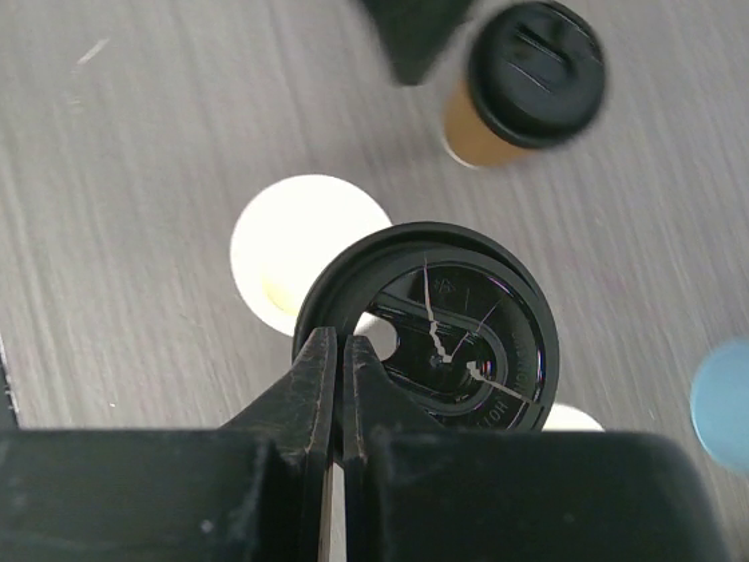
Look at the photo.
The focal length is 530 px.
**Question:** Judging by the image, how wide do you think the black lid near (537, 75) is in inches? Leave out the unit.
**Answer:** 3.1

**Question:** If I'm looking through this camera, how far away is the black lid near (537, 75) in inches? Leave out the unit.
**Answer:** 11.5

